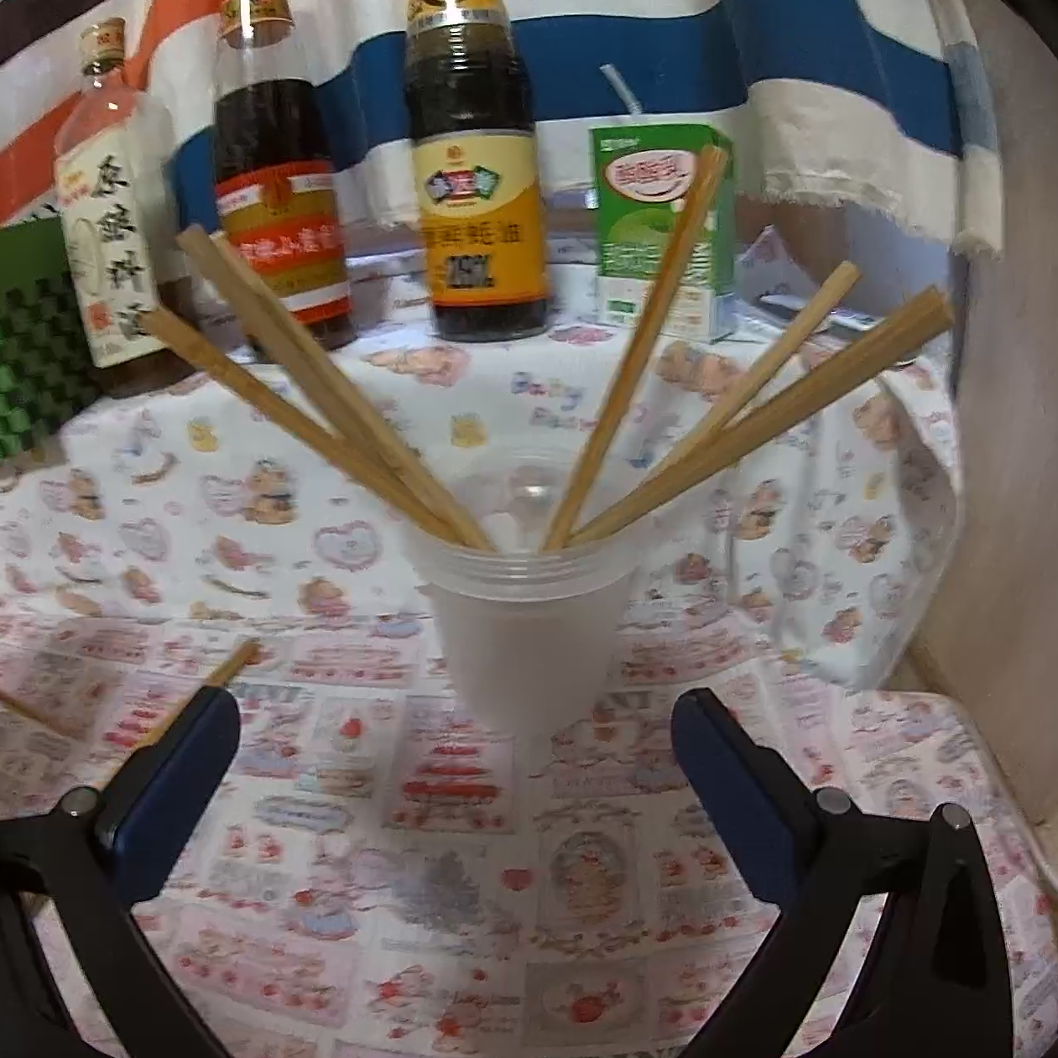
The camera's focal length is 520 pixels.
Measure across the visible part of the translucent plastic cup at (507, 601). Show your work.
Actual span: about 12.6 cm
Opposite edges: (471, 714), (555, 453)
Span in the image = sqrt((555 - 471)^2 + (714 - 453)^2) = 274 px
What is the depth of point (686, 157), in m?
0.164
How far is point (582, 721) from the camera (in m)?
0.220
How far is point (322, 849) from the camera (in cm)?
17.5
